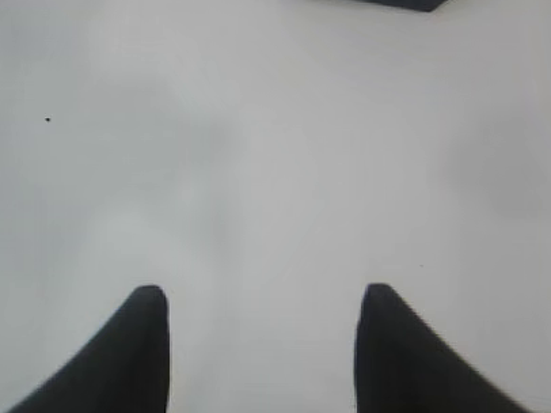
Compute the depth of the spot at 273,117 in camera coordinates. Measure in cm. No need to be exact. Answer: 31cm
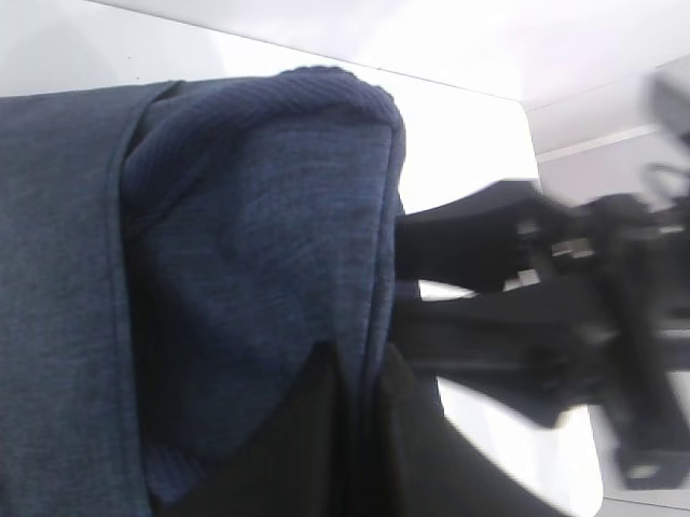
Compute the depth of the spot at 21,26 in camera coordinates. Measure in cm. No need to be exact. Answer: 24cm
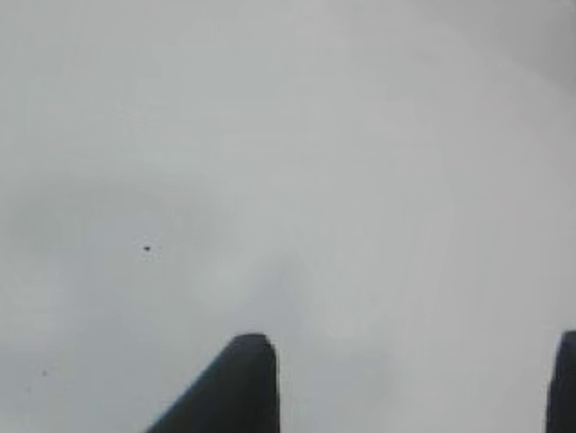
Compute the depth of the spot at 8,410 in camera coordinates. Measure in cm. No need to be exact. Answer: 34cm
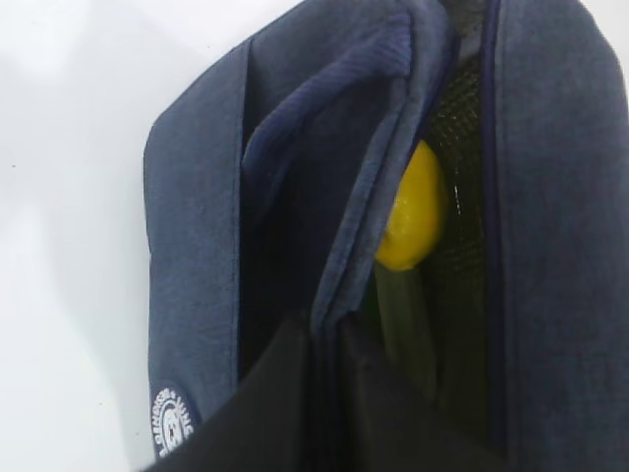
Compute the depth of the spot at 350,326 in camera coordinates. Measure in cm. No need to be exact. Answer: 10cm
